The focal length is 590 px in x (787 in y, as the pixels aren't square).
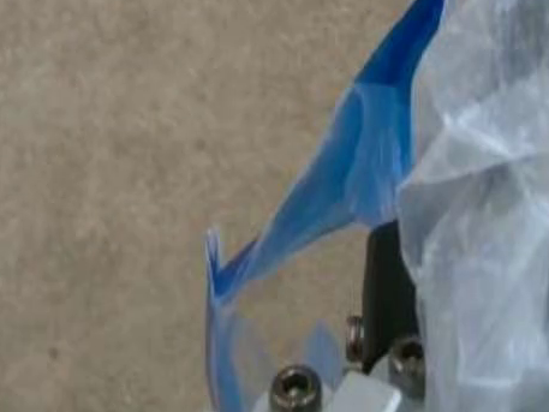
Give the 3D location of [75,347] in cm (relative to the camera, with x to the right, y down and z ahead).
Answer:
(-13.7, 7.5, 44.7)

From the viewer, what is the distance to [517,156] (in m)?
0.094

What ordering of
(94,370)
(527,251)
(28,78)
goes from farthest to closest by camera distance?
(28,78), (94,370), (527,251)

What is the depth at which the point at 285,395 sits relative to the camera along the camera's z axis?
97 millimetres

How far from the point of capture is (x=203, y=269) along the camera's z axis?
459 millimetres

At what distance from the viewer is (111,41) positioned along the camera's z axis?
0.521 metres

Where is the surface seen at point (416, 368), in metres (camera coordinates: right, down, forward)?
(0.025, 0.022, 0.102)

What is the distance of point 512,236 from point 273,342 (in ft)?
1.103

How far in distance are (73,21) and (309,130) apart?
0.680 ft

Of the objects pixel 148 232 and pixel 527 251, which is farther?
pixel 148 232

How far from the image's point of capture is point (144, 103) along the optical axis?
1.649 ft

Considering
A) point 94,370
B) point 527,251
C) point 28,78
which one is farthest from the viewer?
point 28,78

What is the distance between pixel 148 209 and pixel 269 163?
9.6 cm

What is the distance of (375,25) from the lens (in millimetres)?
511

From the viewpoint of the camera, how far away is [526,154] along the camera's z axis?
9.3cm

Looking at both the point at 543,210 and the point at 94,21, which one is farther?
the point at 94,21

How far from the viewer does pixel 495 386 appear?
0.299 ft

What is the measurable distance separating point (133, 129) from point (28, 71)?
0.303ft

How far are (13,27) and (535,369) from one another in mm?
518

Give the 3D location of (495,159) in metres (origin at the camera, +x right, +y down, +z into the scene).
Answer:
(0.038, -0.006, 0.096)

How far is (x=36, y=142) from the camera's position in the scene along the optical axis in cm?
49.5

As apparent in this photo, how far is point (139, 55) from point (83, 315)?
0.546 feet

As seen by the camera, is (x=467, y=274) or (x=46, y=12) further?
(x=46, y=12)
